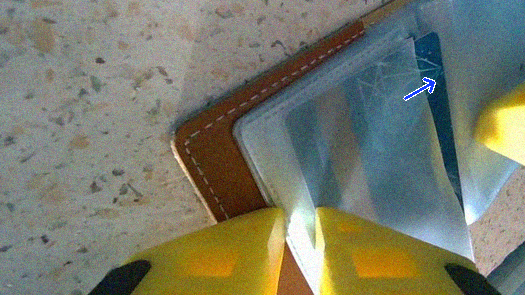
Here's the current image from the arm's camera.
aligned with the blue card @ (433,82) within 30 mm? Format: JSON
{"answer": false}
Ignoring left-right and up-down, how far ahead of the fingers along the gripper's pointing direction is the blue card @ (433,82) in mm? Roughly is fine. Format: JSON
{"answer_mm": 31}
